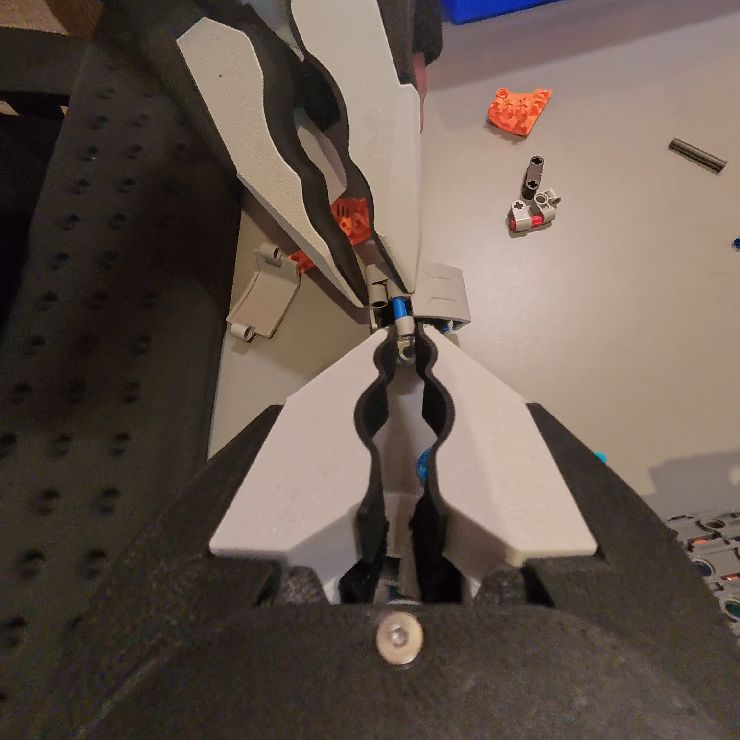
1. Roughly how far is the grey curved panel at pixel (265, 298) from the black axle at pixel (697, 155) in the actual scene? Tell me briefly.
Just about 0.248 meters.
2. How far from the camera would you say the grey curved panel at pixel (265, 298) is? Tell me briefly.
0.204 meters from the camera.
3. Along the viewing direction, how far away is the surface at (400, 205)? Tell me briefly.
The depth is 0.131 meters.
